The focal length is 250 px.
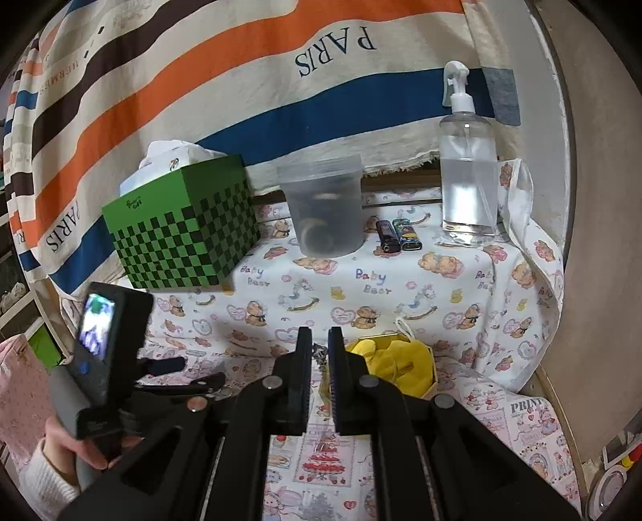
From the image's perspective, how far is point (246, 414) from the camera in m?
0.060

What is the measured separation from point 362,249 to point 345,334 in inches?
4.14

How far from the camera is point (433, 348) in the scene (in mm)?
275

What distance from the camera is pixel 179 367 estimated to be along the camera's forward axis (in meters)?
0.243

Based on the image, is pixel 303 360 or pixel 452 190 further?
pixel 452 190

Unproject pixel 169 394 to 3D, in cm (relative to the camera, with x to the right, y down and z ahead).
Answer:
(-12.2, 10.2, 15.6)

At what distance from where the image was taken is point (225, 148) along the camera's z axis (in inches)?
11.60

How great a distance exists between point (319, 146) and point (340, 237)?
13.2cm

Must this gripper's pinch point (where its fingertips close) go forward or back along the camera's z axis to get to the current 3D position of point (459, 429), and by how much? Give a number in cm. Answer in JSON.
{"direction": "back", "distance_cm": 7.9}

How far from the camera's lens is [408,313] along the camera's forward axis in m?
0.252

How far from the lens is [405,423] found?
55 millimetres

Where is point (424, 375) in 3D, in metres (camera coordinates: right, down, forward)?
(0.105, 0.106, 0.214)

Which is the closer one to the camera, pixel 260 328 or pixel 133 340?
pixel 133 340

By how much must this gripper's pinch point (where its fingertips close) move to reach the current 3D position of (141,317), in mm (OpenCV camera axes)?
(-124, -4, 7)

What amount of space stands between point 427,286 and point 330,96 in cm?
24.5

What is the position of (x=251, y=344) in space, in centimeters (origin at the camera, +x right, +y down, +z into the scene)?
(-9.5, 10.4, 32.7)

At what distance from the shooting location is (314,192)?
23.5cm

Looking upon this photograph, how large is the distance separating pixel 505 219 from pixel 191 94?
1.436ft

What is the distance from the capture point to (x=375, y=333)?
11.30 inches

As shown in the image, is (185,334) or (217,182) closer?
(217,182)

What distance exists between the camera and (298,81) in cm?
24.9

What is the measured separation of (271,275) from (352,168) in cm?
14.3

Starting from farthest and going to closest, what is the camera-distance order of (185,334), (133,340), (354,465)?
(185,334), (354,465), (133,340)

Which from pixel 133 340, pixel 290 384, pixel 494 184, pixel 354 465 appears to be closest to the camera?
pixel 290 384

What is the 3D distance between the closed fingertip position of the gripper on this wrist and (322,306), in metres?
0.150

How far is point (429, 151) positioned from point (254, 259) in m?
0.251

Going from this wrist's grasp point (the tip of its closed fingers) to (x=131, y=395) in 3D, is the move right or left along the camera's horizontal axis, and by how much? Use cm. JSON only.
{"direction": "left", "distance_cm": 13.4}
